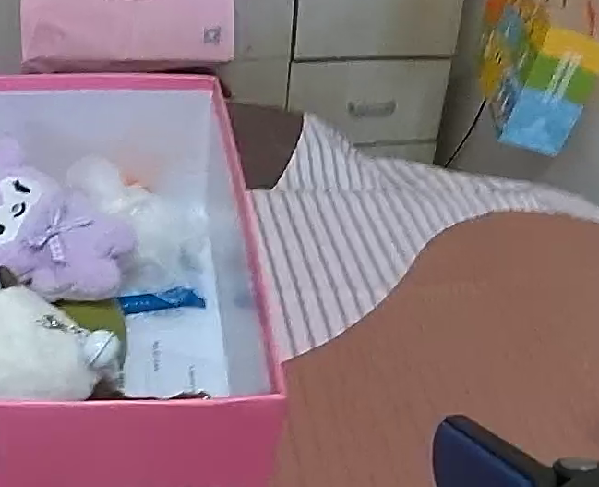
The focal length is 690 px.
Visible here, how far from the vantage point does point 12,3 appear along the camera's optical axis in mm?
976

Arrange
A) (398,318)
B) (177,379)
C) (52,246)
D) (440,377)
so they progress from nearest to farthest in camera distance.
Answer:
(52,246), (177,379), (440,377), (398,318)

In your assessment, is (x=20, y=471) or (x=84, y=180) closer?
(x=20, y=471)

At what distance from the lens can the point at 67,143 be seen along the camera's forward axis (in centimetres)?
45.2

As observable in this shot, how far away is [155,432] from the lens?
0.743 ft

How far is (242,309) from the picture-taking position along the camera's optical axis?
1.055ft

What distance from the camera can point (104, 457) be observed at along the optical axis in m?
0.23

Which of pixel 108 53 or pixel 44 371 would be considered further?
pixel 108 53

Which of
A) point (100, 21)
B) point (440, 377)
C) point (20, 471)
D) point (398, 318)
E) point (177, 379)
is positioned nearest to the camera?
point (20, 471)

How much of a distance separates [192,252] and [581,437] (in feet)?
0.87

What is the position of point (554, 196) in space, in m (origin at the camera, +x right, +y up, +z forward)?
(0.238, 0.044, 0.611)

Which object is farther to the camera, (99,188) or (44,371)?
(99,188)

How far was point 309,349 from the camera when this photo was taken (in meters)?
0.41

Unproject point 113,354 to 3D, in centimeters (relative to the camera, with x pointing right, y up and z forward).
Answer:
(-8.7, -5.2, 31.5)

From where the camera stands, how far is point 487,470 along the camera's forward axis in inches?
4.44

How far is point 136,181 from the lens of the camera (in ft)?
1.56

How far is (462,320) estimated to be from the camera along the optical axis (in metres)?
0.45

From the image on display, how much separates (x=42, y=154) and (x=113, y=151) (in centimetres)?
5.0

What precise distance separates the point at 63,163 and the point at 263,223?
15.2 cm

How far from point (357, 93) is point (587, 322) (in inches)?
35.44

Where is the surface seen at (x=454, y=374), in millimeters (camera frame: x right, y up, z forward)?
(95, -78, 406)

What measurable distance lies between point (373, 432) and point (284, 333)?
0.09 m

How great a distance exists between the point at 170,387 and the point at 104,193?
0.12m
